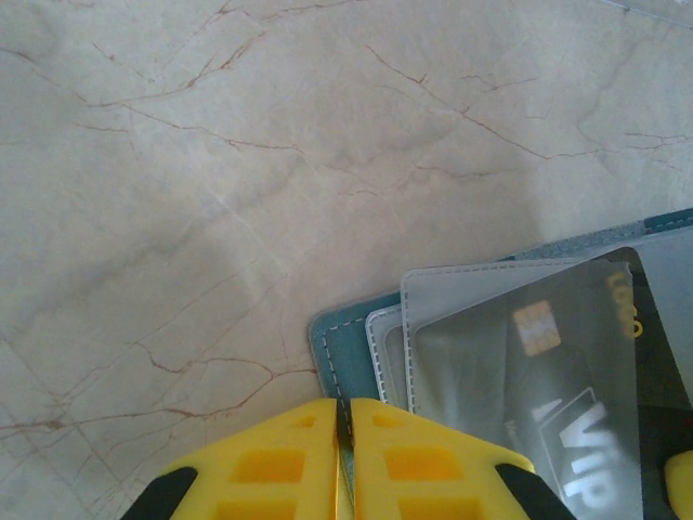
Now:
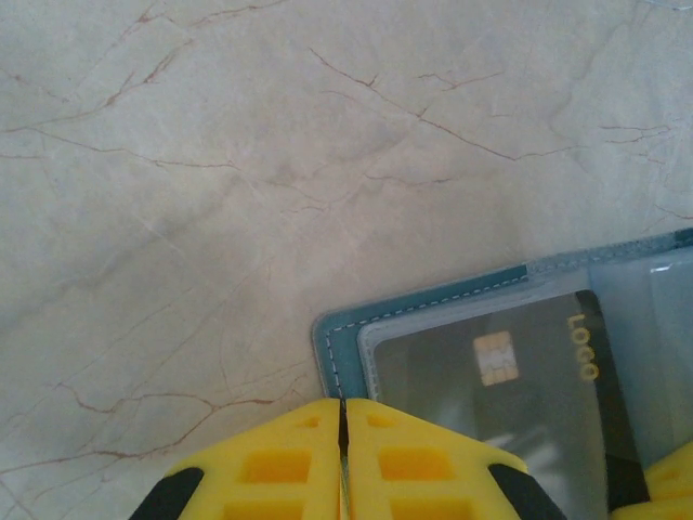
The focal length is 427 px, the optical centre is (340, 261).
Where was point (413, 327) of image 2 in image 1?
[454, 309]
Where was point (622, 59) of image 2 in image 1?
[644, 71]
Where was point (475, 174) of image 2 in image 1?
[512, 170]
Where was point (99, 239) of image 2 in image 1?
[176, 209]
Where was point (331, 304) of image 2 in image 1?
[382, 283]
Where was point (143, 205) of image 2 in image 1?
[216, 180]
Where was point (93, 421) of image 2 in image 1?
[164, 380]
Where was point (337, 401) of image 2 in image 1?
on the gripper
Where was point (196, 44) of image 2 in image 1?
[268, 36]
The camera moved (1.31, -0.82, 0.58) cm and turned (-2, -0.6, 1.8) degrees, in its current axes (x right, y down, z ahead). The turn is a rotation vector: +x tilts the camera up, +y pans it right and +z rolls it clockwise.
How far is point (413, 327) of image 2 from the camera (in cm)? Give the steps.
Same point in image 1: (454, 309)
Lens distortion: small
With the camera's turn undone = (454, 309) rotated by (2, 0.6, -1.8) degrees = (460, 290)
Parallax in x = 460 - 413 = 47 px
Pixels from centre = 460 - 340 = 120 px
Depth = (focal length * move right - pixels from centre * move ahead) / parallax = (427 * 1.31 - 120 * 0.58) / 47 = (559.37 - 69.6) / 47 = 489.77 / 47 = 10.4 cm
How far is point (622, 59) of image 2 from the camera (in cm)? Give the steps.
Same point in image 1: (644, 71)
Lens distortion: small
With the camera's turn undone = (644, 71) rotated by (2, 0.6, -1.8) degrees = (649, 41)
Parallax in x = 649 - 622 = 27 px
Pixels from centre = 649 - 340 = 309 px
Depth = (focal length * move right - pixels from centre * move ahead) / parallax = (427 * 1.31 - 309 * 0.58) / 27 = (559.37 - 179.22) / 27 = 380.15 / 27 = 14.1 cm
